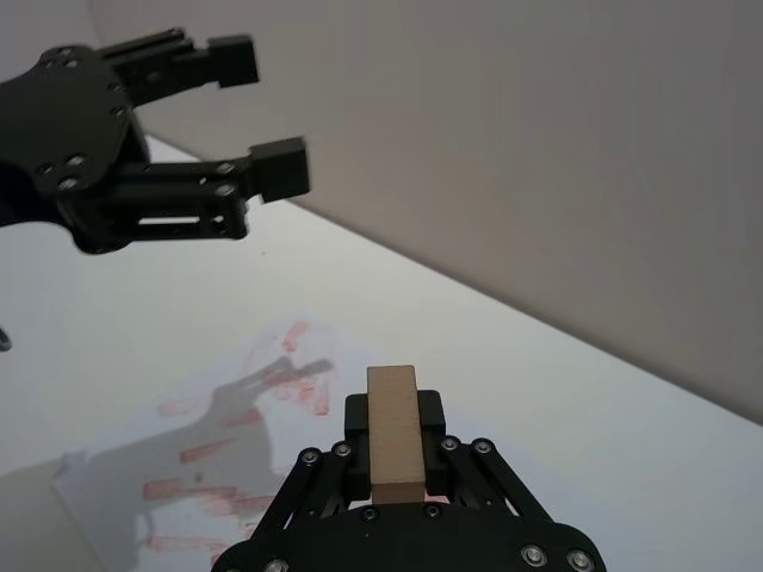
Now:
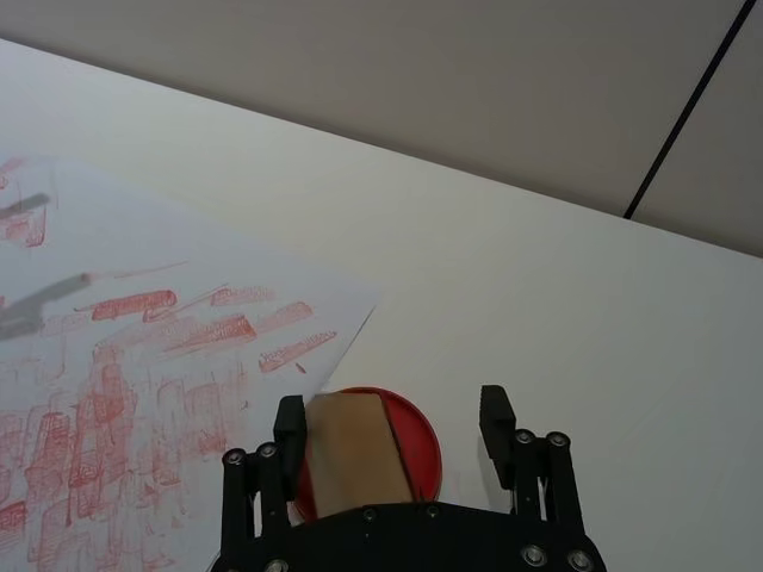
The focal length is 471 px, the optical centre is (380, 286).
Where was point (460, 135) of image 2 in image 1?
[718, 374]
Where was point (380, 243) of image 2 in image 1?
[635, 480]
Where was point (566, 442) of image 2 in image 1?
on the gripper
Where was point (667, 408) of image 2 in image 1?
out of view
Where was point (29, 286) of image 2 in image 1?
hidden
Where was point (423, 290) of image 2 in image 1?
[691, 552]
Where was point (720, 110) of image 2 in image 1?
out of view
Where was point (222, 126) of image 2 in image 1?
[467, 314]
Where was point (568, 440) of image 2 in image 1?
on the gripper
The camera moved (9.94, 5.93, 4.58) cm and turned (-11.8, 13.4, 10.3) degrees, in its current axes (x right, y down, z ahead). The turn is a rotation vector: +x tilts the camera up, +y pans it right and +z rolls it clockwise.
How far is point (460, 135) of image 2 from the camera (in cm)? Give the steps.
Same point in image 1: (718, 374)
Lens distortion: small
With the camera's turn undone = (718, 374) rotated by (11.8, -13.4, -10.3) degrees = (573, 227)
Disparity in x = 573 − 460 = 113 px
Pixels from centre = 573 − 380 = 193 px
Depth = (focal length × move right − pixels from centre × move ahead) ÷ disparity = (471 × 9.94 − 193 × 4.58) ÷ 113 = (4681.74 − 883.94) ÷ 113 = 3797.8 ÷ 113 = 33.6 cm
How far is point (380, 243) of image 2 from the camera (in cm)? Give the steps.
Same point in image 1: (635, 480)
Lens distortion: small
With the camera's turn undone = (635, 480) rotated by (11.8, -13.4, -10.3) degrees = (516, 330)
Disparity in x = 516 − 380 = 136 px
Pixels from centre = 516 − 380 = 136 px
Depth = (focal length × move right − pixels from centre × move ahead) ÷ disparity = (471 × 9.94 − 136 × 4.58) ÷ 136 = (4681.74 − 622.88) ÷ 136 = 4058.86 ÷ 136 = 29.8 cm
